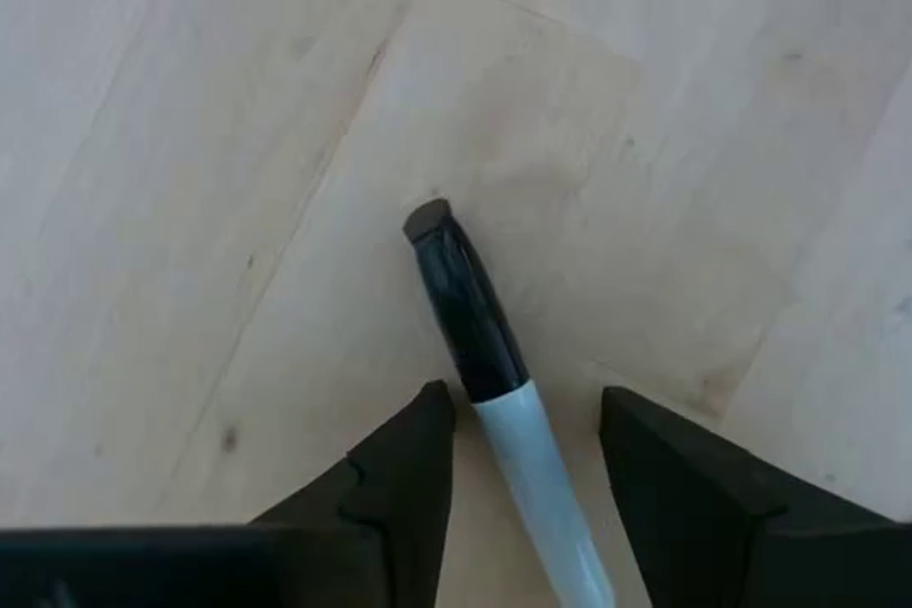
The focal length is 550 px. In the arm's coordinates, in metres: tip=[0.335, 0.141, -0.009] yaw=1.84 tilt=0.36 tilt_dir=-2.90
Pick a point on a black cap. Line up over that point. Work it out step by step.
Black cap: pixel (472, 330)
Spot straight below the gripper: (523, 405)
Error right in the picture ≈ -0.010 m
Error up in the picture ≈ 0.015 m
Picture right, in the arm's axes = (cos(yaw), sin(yaw)) = (cos(1.84), sin(1.84)) = (-0.266, 0.964)
Picture up, in the arm's axes = (-sin(yaw), cos(yaw)) = (-0.964, -0.266)
Move = error right × picture right + error up × picture up = -0.010 × (-0.266, 0.964) + 0.015 × (-0.964, -0.266) = (-0.012, -0.014) m
Goal = tip + move = (0.335, 0.141) + (-0.012, -0.014) = (0.323, 0.127) m
Distance to move = √((-0.012)² + (-0.014)²) = 0.018 m
Lined up before the move (within 0.02 m)? 0.018 < 0.02, so yes
